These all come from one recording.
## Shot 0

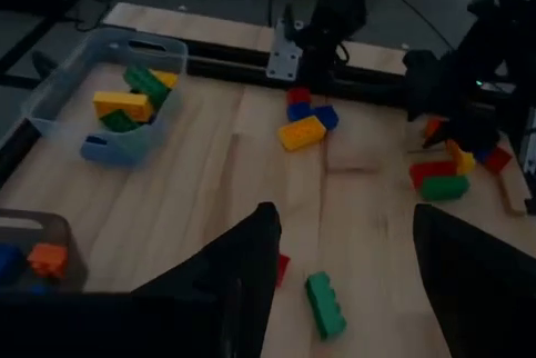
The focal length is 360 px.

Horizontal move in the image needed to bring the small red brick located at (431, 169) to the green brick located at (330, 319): left.
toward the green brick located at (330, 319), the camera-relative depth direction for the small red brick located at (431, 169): closer
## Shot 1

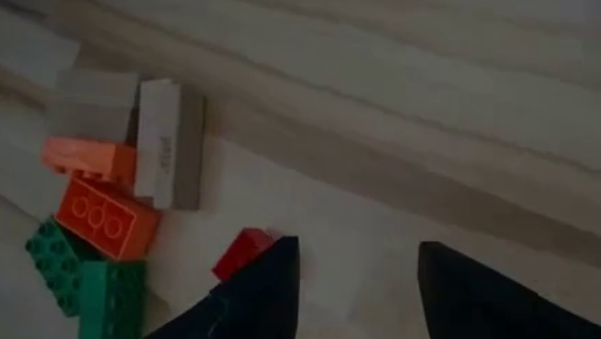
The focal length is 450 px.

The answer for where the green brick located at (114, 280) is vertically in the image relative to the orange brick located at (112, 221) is down.
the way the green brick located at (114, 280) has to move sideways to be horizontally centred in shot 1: right.
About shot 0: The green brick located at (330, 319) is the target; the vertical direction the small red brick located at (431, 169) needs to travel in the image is down.
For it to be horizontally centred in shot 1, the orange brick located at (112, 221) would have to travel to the right.
